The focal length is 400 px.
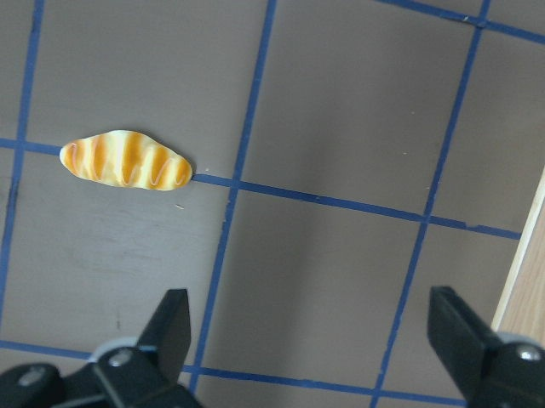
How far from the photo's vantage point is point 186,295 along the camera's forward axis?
0.459 feet

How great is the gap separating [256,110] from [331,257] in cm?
19.7

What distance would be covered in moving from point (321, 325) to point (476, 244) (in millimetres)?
220

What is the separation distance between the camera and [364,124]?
464 mm

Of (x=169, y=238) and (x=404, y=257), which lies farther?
(x=404, y=257)

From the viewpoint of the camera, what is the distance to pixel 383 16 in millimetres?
446

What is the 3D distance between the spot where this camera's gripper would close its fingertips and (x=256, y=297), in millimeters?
339

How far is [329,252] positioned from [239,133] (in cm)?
17.8

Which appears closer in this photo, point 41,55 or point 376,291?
point 41,55

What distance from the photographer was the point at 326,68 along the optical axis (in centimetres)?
45.0

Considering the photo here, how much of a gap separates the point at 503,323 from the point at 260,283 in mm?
313

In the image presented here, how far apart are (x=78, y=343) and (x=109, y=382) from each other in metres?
0.454

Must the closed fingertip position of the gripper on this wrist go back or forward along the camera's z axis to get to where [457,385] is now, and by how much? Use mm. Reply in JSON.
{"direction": "back", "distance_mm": 37}

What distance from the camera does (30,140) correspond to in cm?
43.3

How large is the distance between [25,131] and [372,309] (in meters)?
0.454

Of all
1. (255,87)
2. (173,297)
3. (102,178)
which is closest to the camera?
(173,297)

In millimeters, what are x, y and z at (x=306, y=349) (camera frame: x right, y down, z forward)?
(35, 187, 505)

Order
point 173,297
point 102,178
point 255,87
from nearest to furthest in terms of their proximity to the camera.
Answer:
point 173,297
point 102,178
point 255,87

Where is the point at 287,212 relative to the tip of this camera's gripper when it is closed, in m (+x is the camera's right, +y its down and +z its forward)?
(-0.002, -0.027, 0.313)

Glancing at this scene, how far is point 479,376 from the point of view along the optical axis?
0.106 metres

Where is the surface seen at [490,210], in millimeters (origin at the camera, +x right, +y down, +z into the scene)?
(263, 10, 496)

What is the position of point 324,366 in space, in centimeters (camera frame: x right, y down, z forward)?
(5.8, 21.1, 51.1)

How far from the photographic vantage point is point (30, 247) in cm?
45.2

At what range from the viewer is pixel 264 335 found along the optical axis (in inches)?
19.52

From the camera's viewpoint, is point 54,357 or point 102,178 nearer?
point 102,178

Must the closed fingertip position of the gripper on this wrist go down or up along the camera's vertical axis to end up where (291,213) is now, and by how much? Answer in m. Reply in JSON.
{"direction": "up", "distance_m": 0.025}

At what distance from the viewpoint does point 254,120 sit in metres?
0.452
